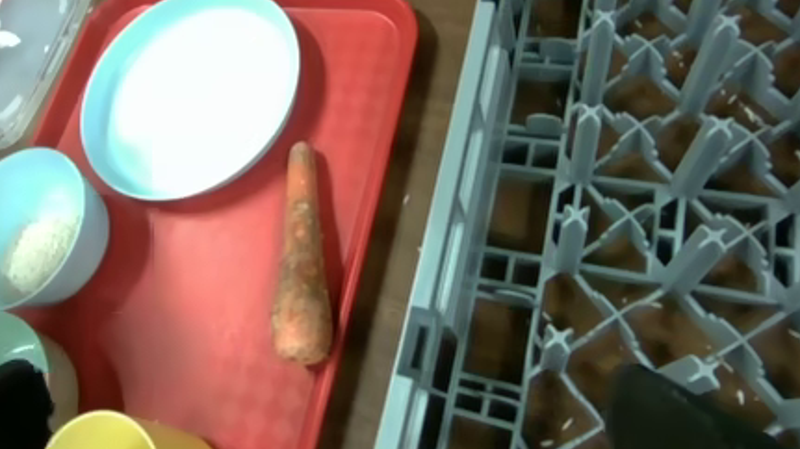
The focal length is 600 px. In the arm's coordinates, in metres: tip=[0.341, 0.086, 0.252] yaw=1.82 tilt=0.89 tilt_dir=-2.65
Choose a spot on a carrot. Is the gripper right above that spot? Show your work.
Carrot: at (303, 327)
Spot straight below the gripper: (460, 430)
Offset right in the picture ≈ -0.080 m
Offset up in the picture ≈ 0.052 m
Picture right, in the arm's axes = (cos(yaw), sin(yaw)) = (cos(1.82), sin(1.82)) = (-0.247, 0.969)
Picture up, in the arm's axes = (-sin(yaw), cos(yaw)) = (-0.969, -0.247)
Move = offset right * picture right + offset up * picture up = -0.080 * (-0.247, 0.969) + 0.052 * (-0.969, -0.247) = (-0.031, -0.090) m
Target = tip + move = (0.341, 0.086) + (-0.031, -0.090) = (0.310, -0.004) m
Length of the move = sqrt((-0.031)^2 + (-0.090)^2) = 0.095 m
Lined up (within 0.02 m)? 0.095 >= 0.02, so no
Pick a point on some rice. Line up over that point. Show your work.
Rice: at (36, 256)
Spot straight below the gripper: (460, 430)
Offset right in the picture ≈ -0.305 m
Offset up in the picture ≈ 0.119 m
Picture right, in the arm's axes = (cos(yaw), sin(yaw)) = (cos(1.82), sin(1.82)) = (-0.247, 0.969)
Picture up, in the arm's axes = (-sin(yaw), cos(yaw)) = (-0.969, -0.247)
Move = offset right * picture right + offset up * picture up = -0.305 * (-0.247, 0.969) + 0.119 * (-0.969, -0.247) = (-0.040, -0.325) m
Target = tip + move = (0.341, 0.086) + (-0.040, -0.325) = (0.301, -0.239) m
Length of the move = sqrt((-0.040)^2 + (-0.325)^2) = 0.327 m
Lined up to begin with (within 0.02 m)? 0.327 >= 0.02, so no
